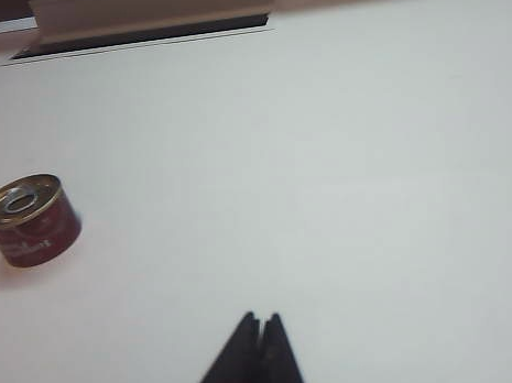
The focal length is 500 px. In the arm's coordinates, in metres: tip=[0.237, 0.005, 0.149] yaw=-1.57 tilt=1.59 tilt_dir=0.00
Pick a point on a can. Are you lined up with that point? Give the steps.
Can: at (29, 221)
Going straight down, the gripper lands: below the picture
Gap right in the picture ≈ -0.191 m
Gap up in the picture ≈ 0.181 m
Picture right, in the arm's axes = (cos(yaw), sin(yaw)) = (cos(-1.57), sin(-1.57)) = (0.001, -1.000)
Picture up, in the arm's axes = (-sin(yaw), cos(yaw)) = (1.000, 0.001)
Move = gap right · picture right + gap up · picture up = -0.191 · (0.001, -1.000) + 0.181 · (1.000, 0.001) = (0.181, 0.191) m
New position = tip + move = (0.237, 0.005) + (0.181, 0.191) = (0.418, 0.196) m
Length of the move = √(0.181² + 0.191²) = 0.263 m
Lined up (within 0.02 m)? 0.263 ≥ 0.02, so no
